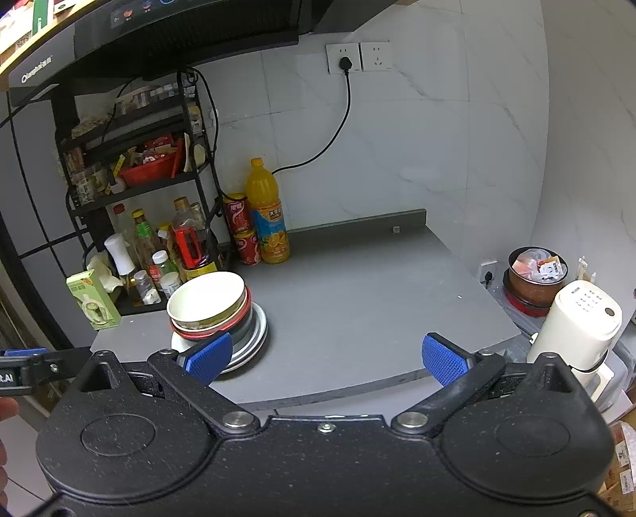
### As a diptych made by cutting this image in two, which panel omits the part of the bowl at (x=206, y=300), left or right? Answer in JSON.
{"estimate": "right"}

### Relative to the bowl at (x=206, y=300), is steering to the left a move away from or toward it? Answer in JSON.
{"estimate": "toward"}

